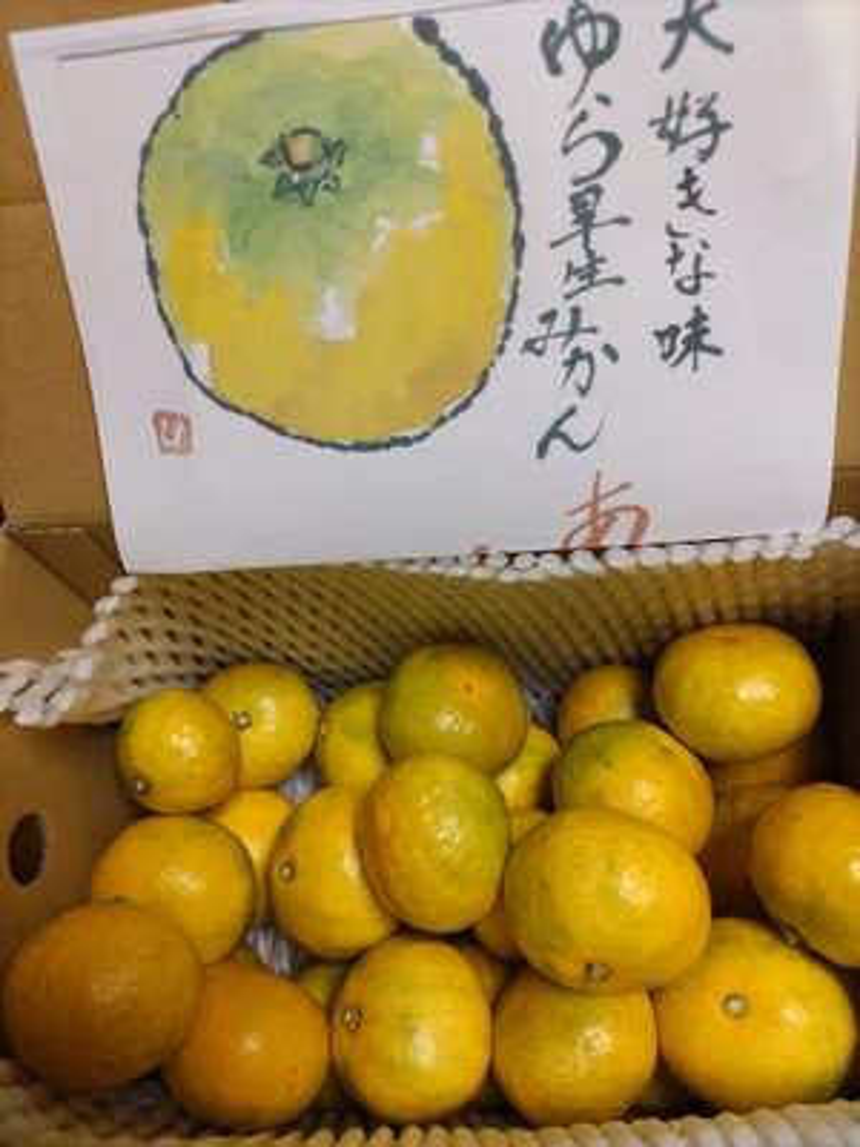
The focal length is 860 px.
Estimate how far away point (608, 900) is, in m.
0.274
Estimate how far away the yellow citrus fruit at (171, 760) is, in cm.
38.2
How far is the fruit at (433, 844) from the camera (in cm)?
31.5
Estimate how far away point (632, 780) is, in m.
0.329
